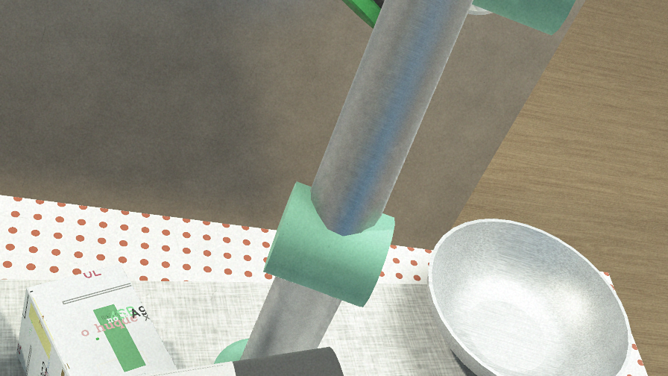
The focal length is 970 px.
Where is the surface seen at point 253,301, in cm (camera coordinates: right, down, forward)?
(-6.3, 8.7, 75.1)

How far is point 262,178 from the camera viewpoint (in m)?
1.18

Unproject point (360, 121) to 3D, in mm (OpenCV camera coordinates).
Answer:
(14, -35, 520)

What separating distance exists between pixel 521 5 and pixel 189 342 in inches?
13.08

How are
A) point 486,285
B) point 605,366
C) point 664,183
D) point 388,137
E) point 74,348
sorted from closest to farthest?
point 388,137 → point 74,348 → point 605,366 → point 486,285 → point 664,183

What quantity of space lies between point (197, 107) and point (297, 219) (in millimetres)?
573

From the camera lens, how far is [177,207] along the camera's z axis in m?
1.20

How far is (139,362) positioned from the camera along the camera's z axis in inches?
23.45

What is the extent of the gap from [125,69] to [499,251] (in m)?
0.45

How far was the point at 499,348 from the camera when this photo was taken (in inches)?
31.15

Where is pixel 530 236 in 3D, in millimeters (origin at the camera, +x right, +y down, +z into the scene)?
(170, 42, 839)

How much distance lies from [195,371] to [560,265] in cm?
52.4

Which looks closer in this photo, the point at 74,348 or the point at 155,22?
the point at 74,348

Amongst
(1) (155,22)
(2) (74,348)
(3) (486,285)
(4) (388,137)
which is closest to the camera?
(4) (388,137)

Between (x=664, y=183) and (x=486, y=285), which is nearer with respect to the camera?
(x=486, y=285)

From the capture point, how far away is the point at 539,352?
2.630 ft

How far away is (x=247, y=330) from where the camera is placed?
2.397 ft

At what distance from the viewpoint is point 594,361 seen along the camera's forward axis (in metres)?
0.79

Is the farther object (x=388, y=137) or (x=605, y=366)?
(x=605, y=366)

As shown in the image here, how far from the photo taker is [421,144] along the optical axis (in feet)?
3.83

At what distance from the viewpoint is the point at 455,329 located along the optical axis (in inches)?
31.04

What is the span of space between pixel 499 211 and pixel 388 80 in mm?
1428

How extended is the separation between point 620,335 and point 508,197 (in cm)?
116.1
